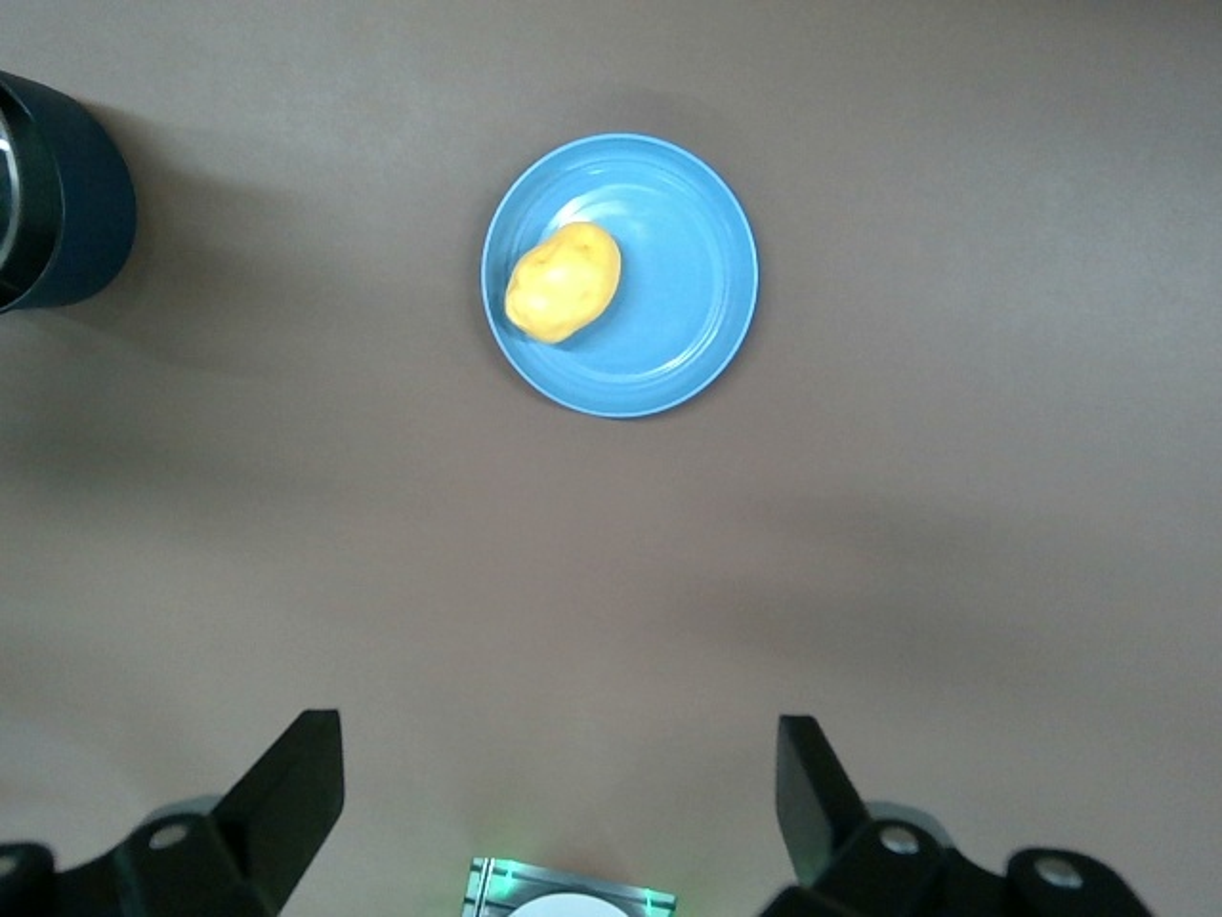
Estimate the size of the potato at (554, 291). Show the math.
Actual span ≈ 9.0 cm
Edges: (518, 328), (610, 236)
Span in the image = √((610 − 518)² + (328 − 236)²) = 130 px
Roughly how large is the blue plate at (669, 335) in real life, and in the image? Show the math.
Actual span ≈ 20.0 cm
Edges: (521, 374), (719, 175)
Span in the image = √((719 − 521)² + (374 − 175)²) = 281 px
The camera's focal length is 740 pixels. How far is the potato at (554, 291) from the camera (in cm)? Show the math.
Distance = focal length × actual span ÷ span in the image = 740 × 9.0 ÷ 130 = 51.2 cm
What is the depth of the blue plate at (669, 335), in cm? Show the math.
Distance = focal length × actual span ÷ span in the image = 740 × 20.0 ÷ 281 = 52.7 cm
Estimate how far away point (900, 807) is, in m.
0.647
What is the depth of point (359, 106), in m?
0.529
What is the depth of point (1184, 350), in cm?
55.1
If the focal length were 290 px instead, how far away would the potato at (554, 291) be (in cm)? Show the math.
Distance = focal length × actual span ÷ span in the image = 290 × 9.0 ÷ 130 = 20.1 cm
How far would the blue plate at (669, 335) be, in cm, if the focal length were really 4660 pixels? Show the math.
Distance = focal length × actual span ÷ span in the image = 4660 × 20.0 ÷ 281 = 331.7 cm
